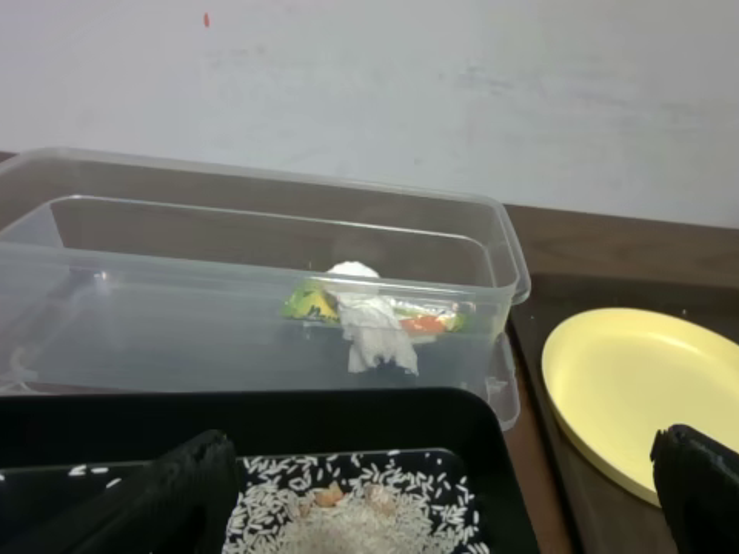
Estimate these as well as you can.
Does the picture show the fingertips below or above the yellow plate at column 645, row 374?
In the picture, the fingertips are below the yellow plate at column 645, row 374.
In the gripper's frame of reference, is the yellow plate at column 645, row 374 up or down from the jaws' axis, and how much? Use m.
You'd move 0.154 m down.
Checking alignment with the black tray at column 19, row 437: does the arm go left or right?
My answer: left.
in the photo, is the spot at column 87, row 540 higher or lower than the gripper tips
In the photo, the spot at column 87, row 540 appears lower than the gripper tips.
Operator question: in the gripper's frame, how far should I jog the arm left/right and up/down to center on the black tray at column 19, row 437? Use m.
It's 0.202 m left and 0.101 m down in the gripper's frame.
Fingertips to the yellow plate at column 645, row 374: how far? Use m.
0.313 m from the fingertips.
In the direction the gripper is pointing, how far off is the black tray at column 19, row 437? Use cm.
10.8 cm.
